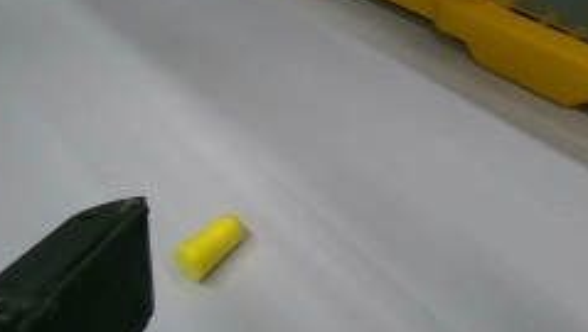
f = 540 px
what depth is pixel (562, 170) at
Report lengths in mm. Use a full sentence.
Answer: Pixel (562, 170) is at a depth of 201 millimetres.
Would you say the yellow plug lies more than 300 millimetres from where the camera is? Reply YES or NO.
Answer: NO.
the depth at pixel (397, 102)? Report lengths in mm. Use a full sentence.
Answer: In camera coordinates, pixel (397, 102) has a depth of 239 millimetres.
